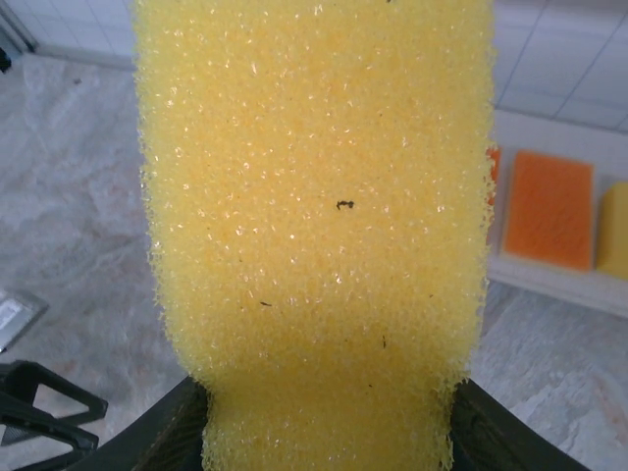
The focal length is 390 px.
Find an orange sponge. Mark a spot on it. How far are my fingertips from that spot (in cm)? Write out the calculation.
Where the fingertips would meet: at (325, 376), depth ≈ 9.5 cm
Orange sponge: at (549, 209), depth ≈ 34.3 cm
Ahead = object depth − fingertip depth = 34.3 − 9.5 = 24.8 cm
Right of the fingertips ≈ 20.7 cm
Down from the fingertips ≈ -5.9 cm
Distance = √(ahead² + right² + down²) = √(24.8² + 20.7² + (-5.9)²) = 32.8 cm
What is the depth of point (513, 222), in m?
0.341
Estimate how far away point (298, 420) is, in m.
0.078
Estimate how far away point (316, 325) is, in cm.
7.6
